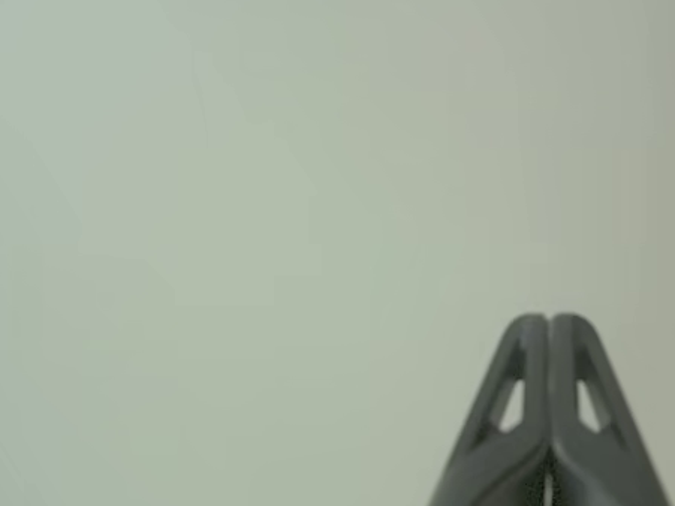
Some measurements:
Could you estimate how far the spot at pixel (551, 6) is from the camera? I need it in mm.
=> Estimated at 592mm.
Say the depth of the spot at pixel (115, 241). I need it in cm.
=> I'd say 75.8cm.
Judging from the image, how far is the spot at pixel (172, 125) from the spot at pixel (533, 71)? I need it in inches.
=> That's roughly 12.3in.
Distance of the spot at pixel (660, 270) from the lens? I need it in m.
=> 0.666m, roughly.
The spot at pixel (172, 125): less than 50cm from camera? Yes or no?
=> No
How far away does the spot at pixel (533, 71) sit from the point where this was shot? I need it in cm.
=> Its depth is about 61.5cm.
